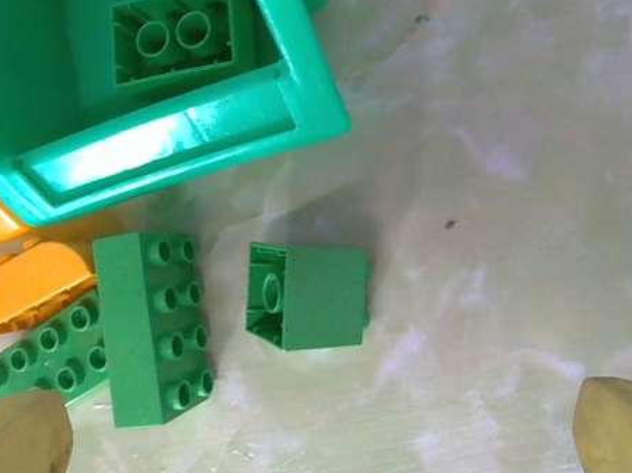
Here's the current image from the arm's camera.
- If this photo were rotated 90 degrees counterclockwise, would the long green lego @ (153, 323) end up above or below the small green lego @ (304, 288)? Answer in JSON.
- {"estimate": "below"}
- If the small green lego @ (304, 288) is towed to the right on screen, is it being pulled toward the long green lego @ (153, 323)? Answer in JSON.
- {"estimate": "no"}
- With 12 o'clock as straight ahead, which is closer to the direction of the green container @ (3, 4) for a viewer at the camera looking where it looks: 3 o'clock or 9 o'clock? Answer in JSON.
- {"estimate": "9 o'clock"}
